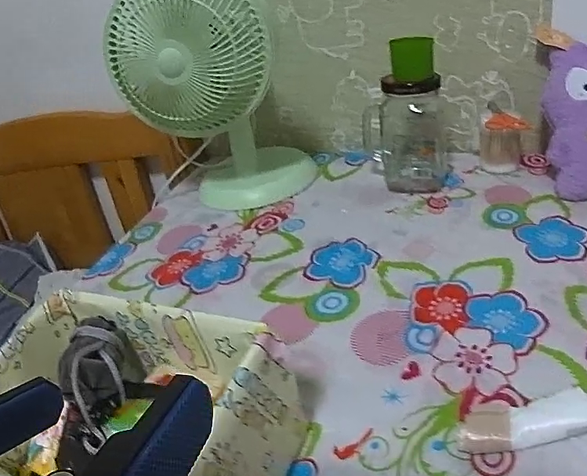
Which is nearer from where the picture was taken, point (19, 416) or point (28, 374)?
point (19, 416)

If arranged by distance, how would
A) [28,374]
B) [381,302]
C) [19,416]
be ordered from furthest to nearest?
[381,302] → [28,374] → [19,416]

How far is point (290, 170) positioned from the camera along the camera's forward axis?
0.659 meters

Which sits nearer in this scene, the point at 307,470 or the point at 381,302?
the point at 307,470

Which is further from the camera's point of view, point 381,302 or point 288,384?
point 381,302

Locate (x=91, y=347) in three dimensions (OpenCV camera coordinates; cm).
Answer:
(-13.7, 7.0, 29.5)

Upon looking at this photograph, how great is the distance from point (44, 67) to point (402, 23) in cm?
71.9

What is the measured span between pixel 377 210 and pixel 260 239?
0.462ft

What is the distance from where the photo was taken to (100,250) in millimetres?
1032

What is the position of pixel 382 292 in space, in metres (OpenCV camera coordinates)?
(0.081, 0.050, 0.434)

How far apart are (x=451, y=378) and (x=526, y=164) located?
401 millimetres

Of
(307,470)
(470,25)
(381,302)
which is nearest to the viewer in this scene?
(307,470)

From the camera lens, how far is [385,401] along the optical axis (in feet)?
1.072

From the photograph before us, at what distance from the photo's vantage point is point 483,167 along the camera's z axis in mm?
609

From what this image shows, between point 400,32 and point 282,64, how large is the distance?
186 millimetres

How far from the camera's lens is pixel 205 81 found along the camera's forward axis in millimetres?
512

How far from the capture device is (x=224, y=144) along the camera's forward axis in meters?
0.815

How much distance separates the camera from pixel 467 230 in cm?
49.2

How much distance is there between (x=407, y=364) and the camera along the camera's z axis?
0.351 meters

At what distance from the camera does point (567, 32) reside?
0.532 meters

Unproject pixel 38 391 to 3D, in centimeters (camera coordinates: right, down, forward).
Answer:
(-9.3, 5.2, 14.8)

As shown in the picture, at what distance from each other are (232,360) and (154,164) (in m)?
0.658

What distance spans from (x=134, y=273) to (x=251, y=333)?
12.62 inches
